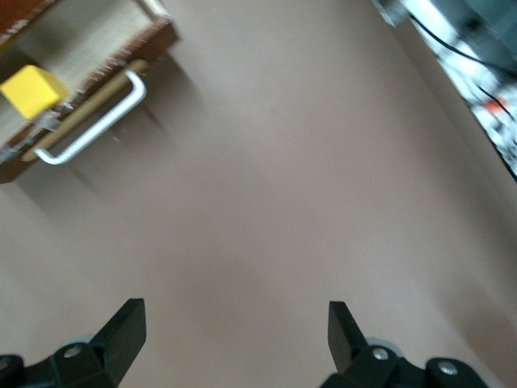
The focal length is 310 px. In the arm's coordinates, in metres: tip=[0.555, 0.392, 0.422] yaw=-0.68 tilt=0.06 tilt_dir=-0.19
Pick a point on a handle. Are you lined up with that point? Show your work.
Handle: pixel (93, 130)
Where the gripper would land: (240, 207)
Gap right in the picture: about -0.195 m
Gap up in the picture: about 0.128 m
Picture right, in the arm's axes = (cos(yaw), sin(yaw)) = (cos(-0.68), sin(-0.68)) = (0.778, -0.629)
Picture up, in the arm's axes = (-sin(yaw), cos(yaw)) = (0.629, 0.778)
Move = gap right * picture right + gap up * picture up = -0.195 * (0.778, -0.629) + 0.128 * (0.629, 0.778) = (-0.071, 0.222) m
Target = tip + move = (0.555, 0.392) + (-0.071, 0.222) = (0.484, 0.614) m
Distance to move = sqrt((-0.071)^2 + 0.222^2) = 0.233 m
Lined up (within 0.02 m)? 0.233 >= 0.02, so no
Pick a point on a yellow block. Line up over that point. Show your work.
Yellow block: pixel (32, 90)
Where the gripper would land: (240, 207)
Gap right in the picture: about -0.252 m
Gap up in the picture: about 0.173 m
Picture right, in the arm's axes = (cos(yaw), sin(yaw)) = (cos(-0.68), sin(-0.68)) = (0.778, -0.629)
Picture up, in the arm's axes = (-sin(yaw), cos(yaw)) = (0.629, 0.778)
Move = gap right * picture right + gap up * picture up = -0.252 * (0.778, -0.629) + 0.173 * (0.629, 0.778) = (-0.087, 0.293) m
Target = tip + move = (0.555, 0.392) + (-0.087, 0.293) = (0.468, 0.685) m
Distance to move = sqrt((-0.087)^2 + 0.293^2) = 0.306 m
Lined up before the move (within 0.02 m)? 0.306 >= 0.02, so no
